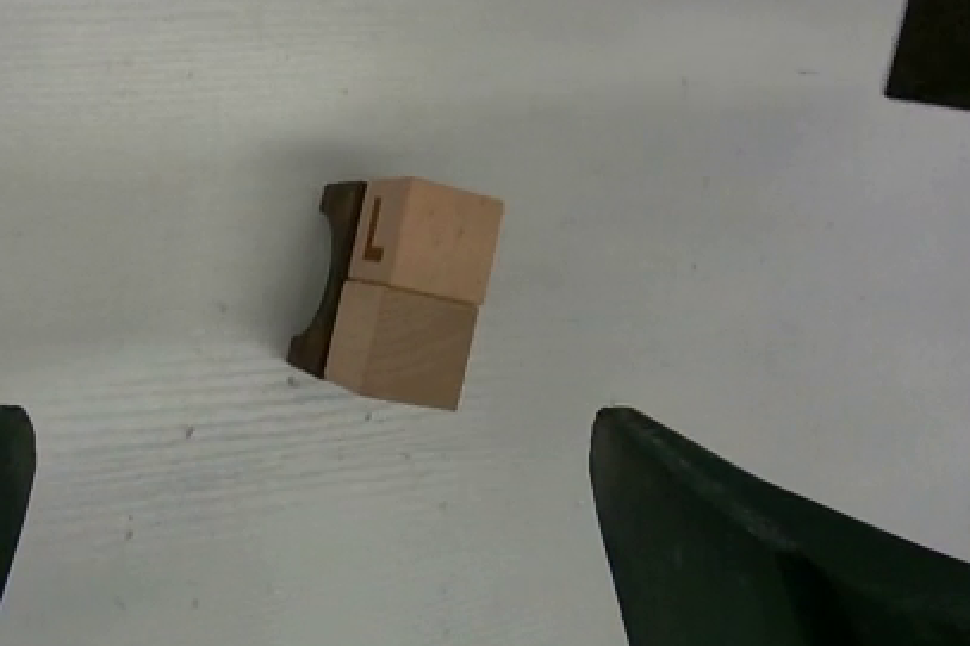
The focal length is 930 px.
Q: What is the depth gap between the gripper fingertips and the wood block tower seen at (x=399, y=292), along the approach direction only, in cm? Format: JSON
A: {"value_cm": 8.9}
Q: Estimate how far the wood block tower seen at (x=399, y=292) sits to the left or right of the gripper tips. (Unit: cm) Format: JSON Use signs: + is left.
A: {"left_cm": -2.1}
